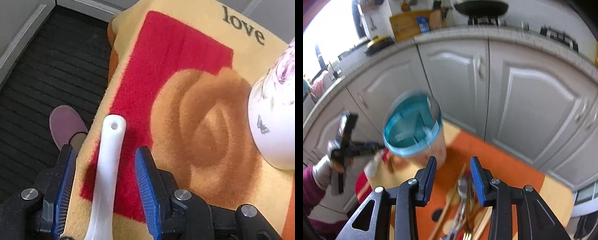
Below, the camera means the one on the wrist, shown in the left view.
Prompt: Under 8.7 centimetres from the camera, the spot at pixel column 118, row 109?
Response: Nope.

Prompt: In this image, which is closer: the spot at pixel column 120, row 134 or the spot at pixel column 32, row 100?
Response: spot at pixel column 120, row 134

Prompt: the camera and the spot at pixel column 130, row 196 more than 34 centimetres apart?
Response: Nope.

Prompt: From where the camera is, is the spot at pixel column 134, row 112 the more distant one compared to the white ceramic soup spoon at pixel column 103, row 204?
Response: Yep.

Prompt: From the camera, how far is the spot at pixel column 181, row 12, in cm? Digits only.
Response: 19.3

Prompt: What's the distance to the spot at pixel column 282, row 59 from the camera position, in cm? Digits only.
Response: 14.0

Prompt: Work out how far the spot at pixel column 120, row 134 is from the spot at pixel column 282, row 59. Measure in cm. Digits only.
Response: 12.7

